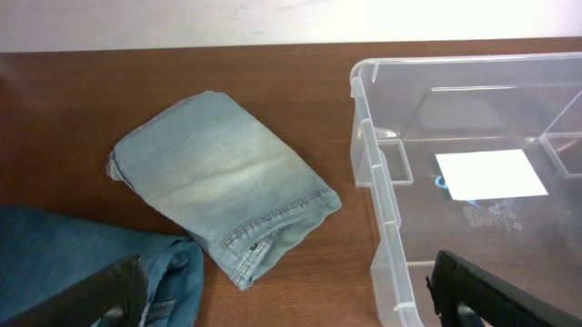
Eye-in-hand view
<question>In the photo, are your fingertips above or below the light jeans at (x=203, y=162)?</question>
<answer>below</answer>
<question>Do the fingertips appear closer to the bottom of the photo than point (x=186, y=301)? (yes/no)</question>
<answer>no</answer>
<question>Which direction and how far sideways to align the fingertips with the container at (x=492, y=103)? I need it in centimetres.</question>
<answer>right by 25.4 centimetres</answer>
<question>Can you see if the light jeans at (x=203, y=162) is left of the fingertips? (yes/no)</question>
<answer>yes</answer>
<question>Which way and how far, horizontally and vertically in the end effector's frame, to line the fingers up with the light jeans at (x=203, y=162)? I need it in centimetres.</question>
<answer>left by 10.9 centimetres; down by 8.4 centimetres</answer>
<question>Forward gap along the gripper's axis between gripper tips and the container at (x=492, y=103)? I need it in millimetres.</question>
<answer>approximately 297 millimetres</answer>
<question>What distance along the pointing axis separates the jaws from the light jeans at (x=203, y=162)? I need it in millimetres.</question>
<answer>approximately 255 millimetres</answer>
